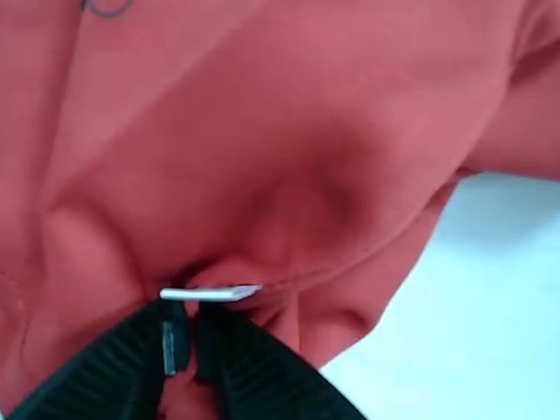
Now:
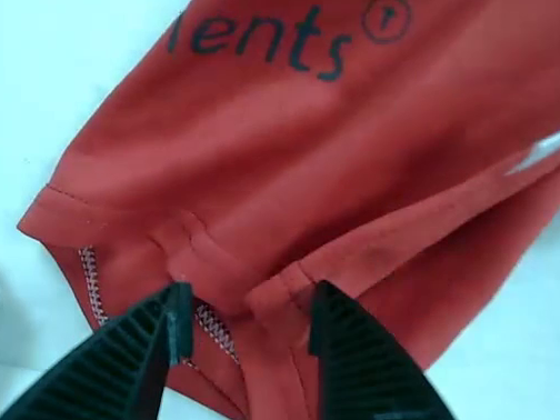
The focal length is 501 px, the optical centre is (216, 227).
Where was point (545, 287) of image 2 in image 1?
[519, 297]
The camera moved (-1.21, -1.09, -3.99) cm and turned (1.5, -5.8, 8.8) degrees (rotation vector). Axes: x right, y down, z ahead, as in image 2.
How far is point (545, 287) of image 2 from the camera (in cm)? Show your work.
Same point in image 1: (519, 297)
Lens distortion: small
With the camera's turn undone = (519, 297) rotated by (-1.5, 5.8, -8.8) degrees = (603, 261)
Shift in x = 603 - 545 = 58 px
Pixels from centre = 603 - 216 = 387 px
Depth = (focal length · move right - pixels from centre · move ahead) / shift = (501 · (-1.21) - 387 · (-3.99)) / 58 = (-606.21 - (-1544.13)) / 58 = 937.92 / 58 = 16.2 cm
